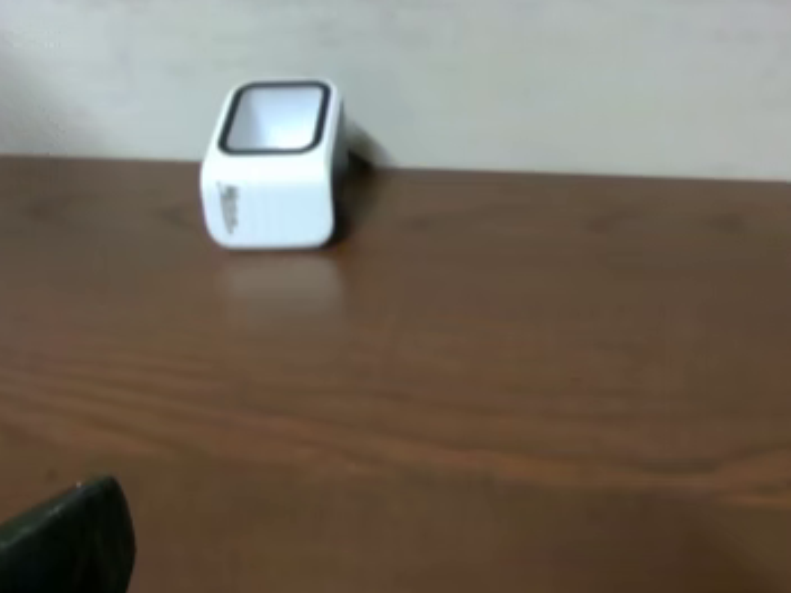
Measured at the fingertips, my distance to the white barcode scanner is 42.4 cm.
